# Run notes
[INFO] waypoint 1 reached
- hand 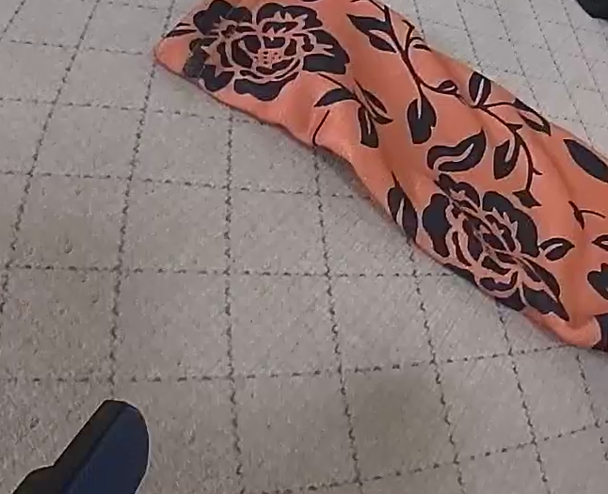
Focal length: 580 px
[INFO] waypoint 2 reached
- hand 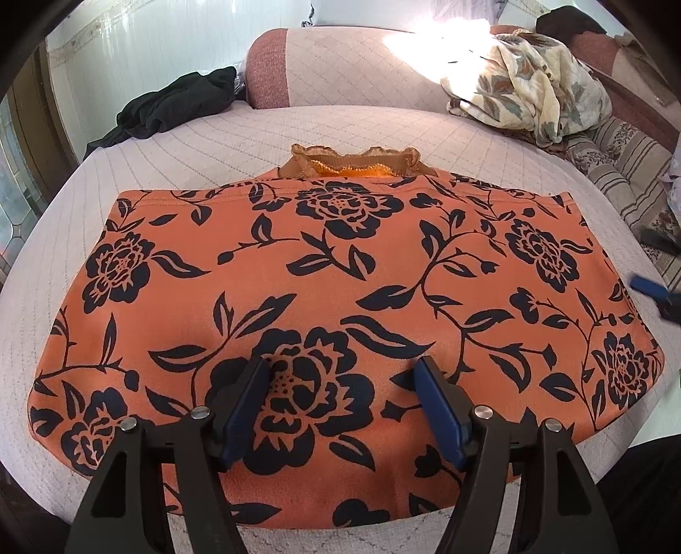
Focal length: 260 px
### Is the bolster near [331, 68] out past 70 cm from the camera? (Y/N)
N.

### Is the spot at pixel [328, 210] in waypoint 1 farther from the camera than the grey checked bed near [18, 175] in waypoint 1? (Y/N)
Y.

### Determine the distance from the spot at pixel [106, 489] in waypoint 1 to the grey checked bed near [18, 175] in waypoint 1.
Around 12.7 cm.

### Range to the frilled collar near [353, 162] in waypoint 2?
I'd say 23.9 cm.

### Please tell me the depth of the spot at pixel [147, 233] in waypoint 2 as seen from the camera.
About 15.8 cm.

